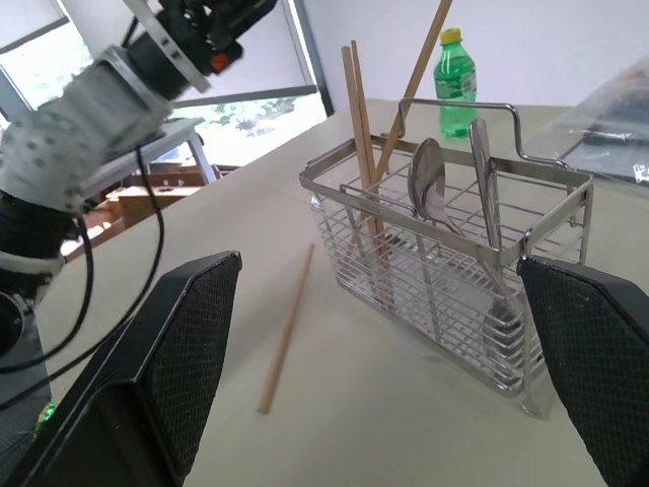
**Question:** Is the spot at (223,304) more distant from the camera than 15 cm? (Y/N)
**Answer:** N.

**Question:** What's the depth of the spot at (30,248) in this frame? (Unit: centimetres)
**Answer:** Approx. 26.7 cm.

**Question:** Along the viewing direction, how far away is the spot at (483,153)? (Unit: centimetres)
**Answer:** Approx. 27.4 cm.

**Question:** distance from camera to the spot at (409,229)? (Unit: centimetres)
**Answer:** Approx. 25.9 cm.

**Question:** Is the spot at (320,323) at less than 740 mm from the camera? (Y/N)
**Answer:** Y.

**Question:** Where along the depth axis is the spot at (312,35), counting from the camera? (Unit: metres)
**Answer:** Approx. 1.159 m.

